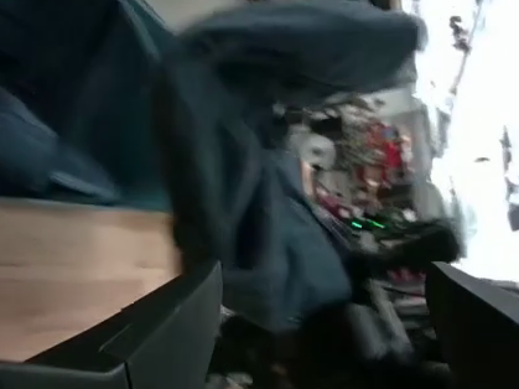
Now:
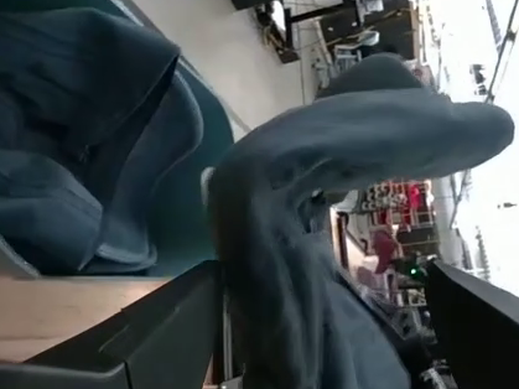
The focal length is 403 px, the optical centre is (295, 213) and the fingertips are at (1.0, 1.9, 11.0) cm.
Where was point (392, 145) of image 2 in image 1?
[293, 33]
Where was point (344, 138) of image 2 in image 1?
[253, 23]
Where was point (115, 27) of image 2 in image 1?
out of view
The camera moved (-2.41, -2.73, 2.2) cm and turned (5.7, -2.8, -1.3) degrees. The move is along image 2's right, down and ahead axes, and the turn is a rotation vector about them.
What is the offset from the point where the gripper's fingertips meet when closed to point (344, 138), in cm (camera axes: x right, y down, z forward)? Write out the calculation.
Same point in image 1: (253, 23)
Lens distortion: small
Corrected for the turn = (253, 23) rotated by (-5.7, 2.8, 1.3) degrees = (278, 70)
Disparity in y = 70 - 138 = -68 px
Pixels from centre = 70 - 213 = -143 px
Depth = (focal length * move down - pixels from centre * move ahead) / disparity = (403 * (-2.73) - (-143) * 2.2) / (-68) = (-1100.19 - (-314.6)) / (-68) = -785.59 / (-68) = 11.6 cm
Right of the camera = (x - centre x) * depth / focal length = (344 - 295) * 11.6 / 403 = 1.4 cm
Down from the camera = (y - centre y) * depth / focal length = (138 - 213) * 11.6 / 403 = -2.2 cm
Offset = (right, down, depth) - fingertips = (1.4, -2.2, 11.6) - (1.0, 1.9, 11.0) = (0.4, -4.1, 0.6) cm
Between the fingers? no
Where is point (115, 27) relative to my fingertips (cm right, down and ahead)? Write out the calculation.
Same point in image 1: out of view, so can't triangulate
Depth by eye: about 26.1 cm
Right of the camera = (x - centre x) * depth / focal length = (115 - 295) * 26.1 / 403 = -11.7 cm
Down from the camera = (y - centre y) * depth / focal length = (27 - 213) * 26.1 / 403 = -12.0 cm
Offset = (right, down, depth) - fingertips = (-11.7, -12.0, 26.1) - (1.0, 1.9, 11.0) = (-12.7, -13.9, 15.1) cm
Between the fingers? no
